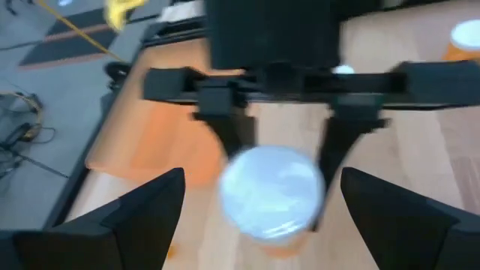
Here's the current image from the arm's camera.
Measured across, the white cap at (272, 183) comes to 4.4 cm.
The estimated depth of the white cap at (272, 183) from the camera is 10.4 cm.
